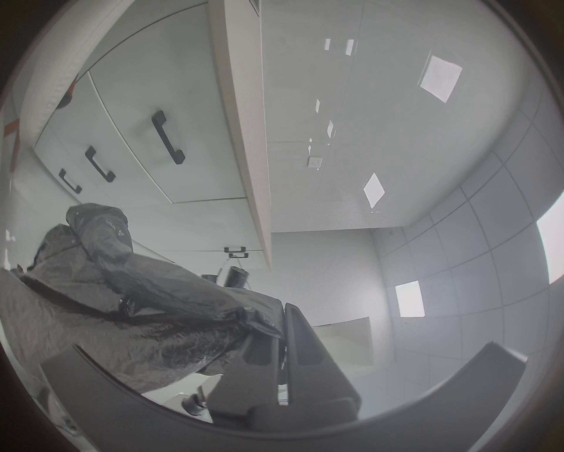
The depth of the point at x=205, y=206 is 0.40 m.
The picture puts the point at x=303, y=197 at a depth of 1.32 m.
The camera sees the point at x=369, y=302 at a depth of 2.29 m.
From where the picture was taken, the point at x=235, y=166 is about 0.29 m away.
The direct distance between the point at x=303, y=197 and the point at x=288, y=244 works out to 1.53 m.
